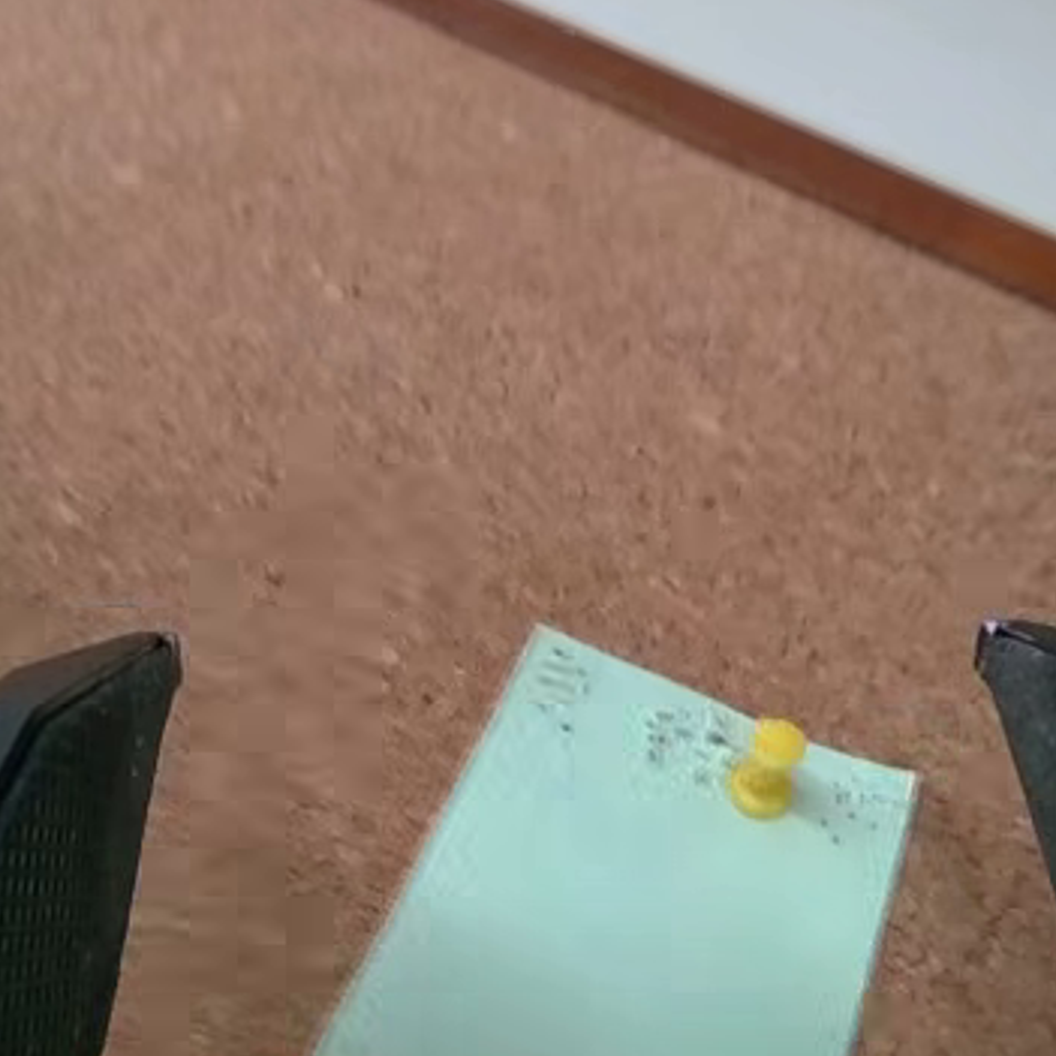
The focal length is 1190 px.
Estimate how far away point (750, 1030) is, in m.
0.126
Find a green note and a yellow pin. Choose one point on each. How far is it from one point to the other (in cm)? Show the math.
Green note: pixel (588, 1042), depth ≈ 12.5 cm
Yellow pin: pixel (762, 777), depth ≈ 13.9 cm
Difference in the image plane ≈ 3.4 cm
Depth difference = 13.9 − 12.5 = 1.4 cm
Straight-line distance = √(difference in the image plane² + depth difference²) = √(3.4² + 1.4²) = 3.7 cm
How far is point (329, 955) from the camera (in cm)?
13.1
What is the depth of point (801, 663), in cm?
15.5
